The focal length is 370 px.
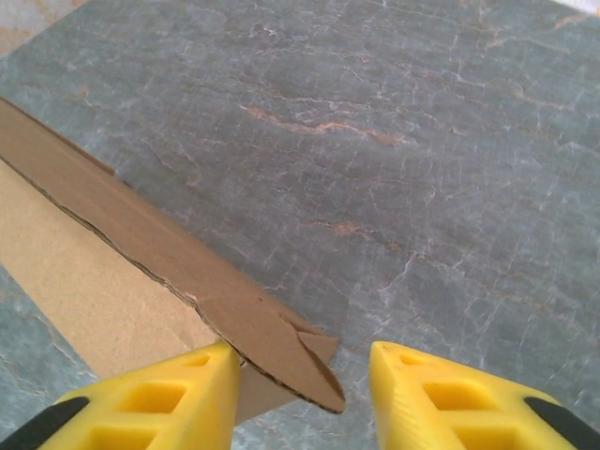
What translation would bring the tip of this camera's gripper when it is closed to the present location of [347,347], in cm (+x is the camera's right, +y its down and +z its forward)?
(3.2, 5.9, 18.1)

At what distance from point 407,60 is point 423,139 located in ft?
0.341

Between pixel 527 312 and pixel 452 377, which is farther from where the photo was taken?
pixel 527 312

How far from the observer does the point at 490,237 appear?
29.0cm

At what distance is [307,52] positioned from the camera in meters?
0.416

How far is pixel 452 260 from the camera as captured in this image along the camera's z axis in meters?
0.288

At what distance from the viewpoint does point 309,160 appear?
351 mm

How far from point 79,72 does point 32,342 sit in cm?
34.2

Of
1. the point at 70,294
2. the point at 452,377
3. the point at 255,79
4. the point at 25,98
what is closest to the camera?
the point at 452,377

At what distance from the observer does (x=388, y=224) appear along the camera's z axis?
31.0 centimetres

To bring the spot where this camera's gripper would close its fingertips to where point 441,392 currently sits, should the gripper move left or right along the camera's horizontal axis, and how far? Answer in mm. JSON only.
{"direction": "right", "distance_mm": 27}

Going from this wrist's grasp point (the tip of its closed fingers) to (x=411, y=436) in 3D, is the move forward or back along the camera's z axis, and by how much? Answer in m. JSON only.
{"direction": "back", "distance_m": 0.030}

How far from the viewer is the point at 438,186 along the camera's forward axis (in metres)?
0.317

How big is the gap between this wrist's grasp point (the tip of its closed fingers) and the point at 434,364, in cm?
3.2

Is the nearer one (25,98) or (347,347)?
(347,347)

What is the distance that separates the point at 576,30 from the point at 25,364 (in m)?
0.603

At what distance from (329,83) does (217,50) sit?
157 mm

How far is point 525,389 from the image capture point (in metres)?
0.067

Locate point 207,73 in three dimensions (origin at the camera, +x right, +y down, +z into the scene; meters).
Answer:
(-0.113, -0.175, 0.429)

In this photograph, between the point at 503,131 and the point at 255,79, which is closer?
the point at 503,131

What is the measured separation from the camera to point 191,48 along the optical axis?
0.454m

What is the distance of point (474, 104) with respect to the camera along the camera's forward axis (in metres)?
0.347

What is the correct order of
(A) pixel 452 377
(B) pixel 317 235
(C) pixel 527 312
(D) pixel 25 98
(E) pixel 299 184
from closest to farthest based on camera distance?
(A) pixel 452 377 → (C) pixel 527 312 → (B) pixel 317 235 → (E) pixel 299 184 → (D) pixel 25 98

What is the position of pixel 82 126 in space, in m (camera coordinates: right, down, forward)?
(-0.261, -0.113, 0.428)

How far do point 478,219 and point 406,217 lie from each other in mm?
57

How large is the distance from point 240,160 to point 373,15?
23.8 cm

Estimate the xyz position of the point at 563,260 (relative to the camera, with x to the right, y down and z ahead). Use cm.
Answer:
(19.6, 2.9, 27.4)
